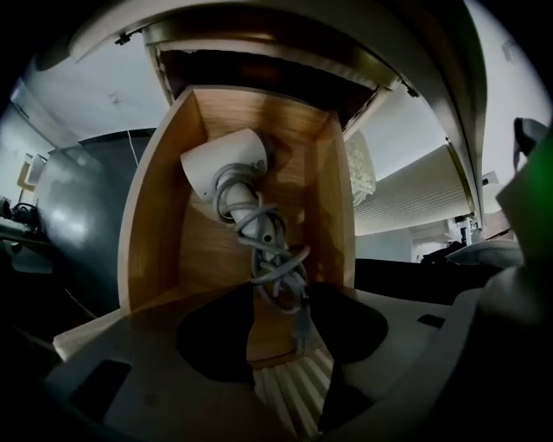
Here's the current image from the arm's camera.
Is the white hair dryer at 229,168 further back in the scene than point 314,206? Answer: No
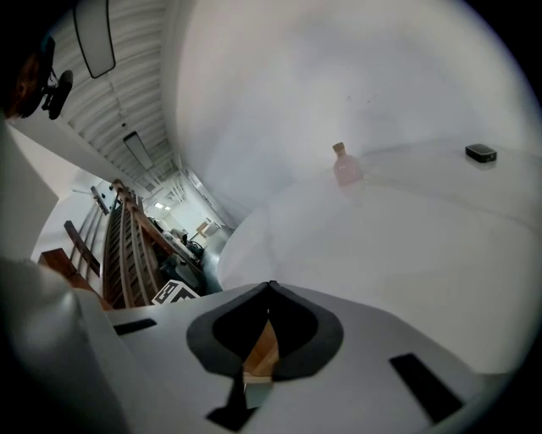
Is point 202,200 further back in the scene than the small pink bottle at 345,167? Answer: Yes
